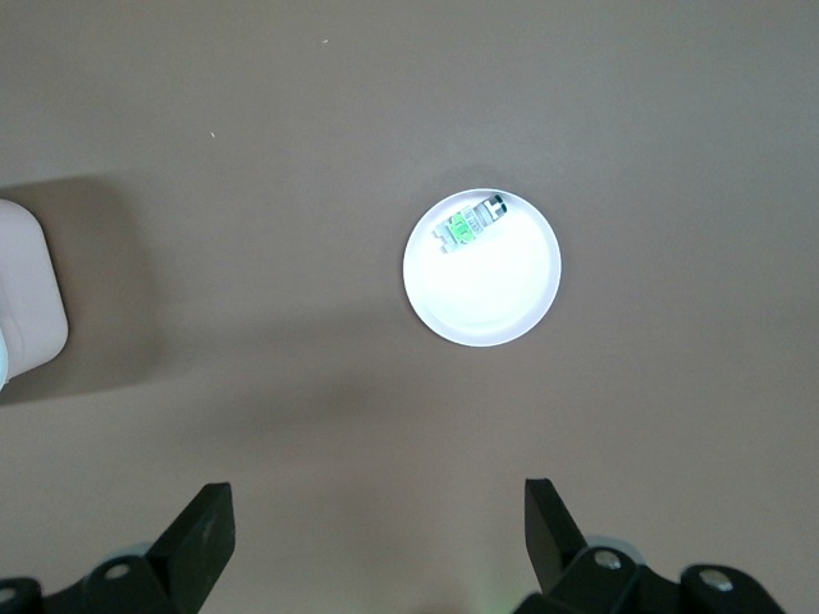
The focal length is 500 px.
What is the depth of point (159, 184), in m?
0.585
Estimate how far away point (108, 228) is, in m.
0.592
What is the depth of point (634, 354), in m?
0.618
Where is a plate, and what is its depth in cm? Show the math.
Position in the image: (484, 293)
Edges: (403, 267), (561, 267)
Size in pixels = 561 - 403 = 158 px
Physical size ~ 18.7 cm
Depth = focal length * physical size / size in pixels = 500 * 18.7 / 158 = 59.2 cm
